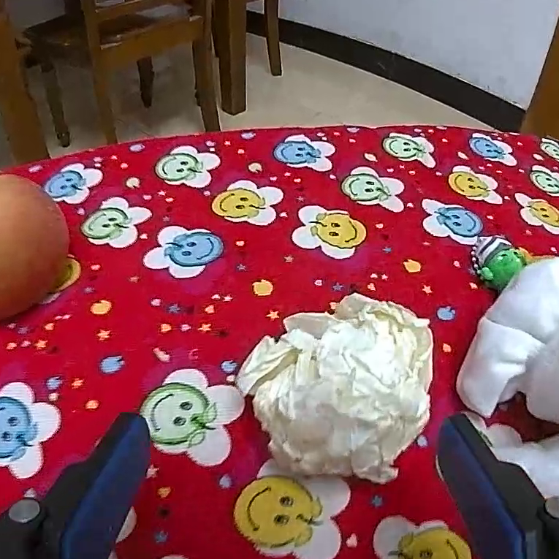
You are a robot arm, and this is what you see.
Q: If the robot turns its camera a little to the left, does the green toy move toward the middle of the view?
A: no
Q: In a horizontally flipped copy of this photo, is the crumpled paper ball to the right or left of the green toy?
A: right
